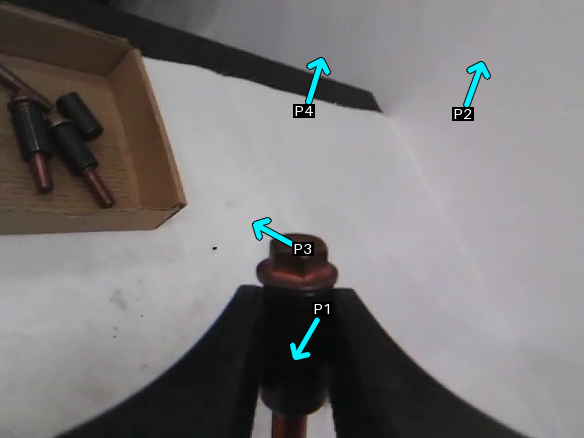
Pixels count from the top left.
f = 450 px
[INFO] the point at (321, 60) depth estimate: 895 millimetres
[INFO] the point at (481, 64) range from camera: 689 millimetres
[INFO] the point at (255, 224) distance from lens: 421 millimetres
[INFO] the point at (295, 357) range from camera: 108 millimetres
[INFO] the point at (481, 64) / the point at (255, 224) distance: 476 millimetres
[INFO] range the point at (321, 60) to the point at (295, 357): 848 millimetres
